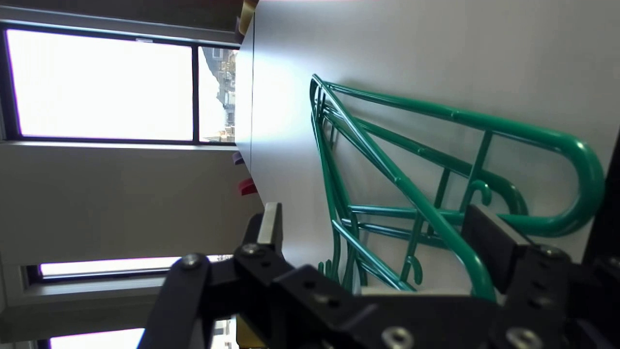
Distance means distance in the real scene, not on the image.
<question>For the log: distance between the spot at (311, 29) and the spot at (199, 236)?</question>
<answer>3.22 metres</answer>
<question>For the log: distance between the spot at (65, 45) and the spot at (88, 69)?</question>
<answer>0.26 metres</answer>
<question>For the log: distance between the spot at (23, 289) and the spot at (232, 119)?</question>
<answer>2.59 metres</answer>
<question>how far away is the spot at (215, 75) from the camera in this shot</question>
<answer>3.41 metres</answer>
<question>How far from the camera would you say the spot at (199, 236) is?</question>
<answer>3.47 metres</answer>
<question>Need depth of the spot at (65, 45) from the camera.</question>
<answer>3.02 metres</answer>
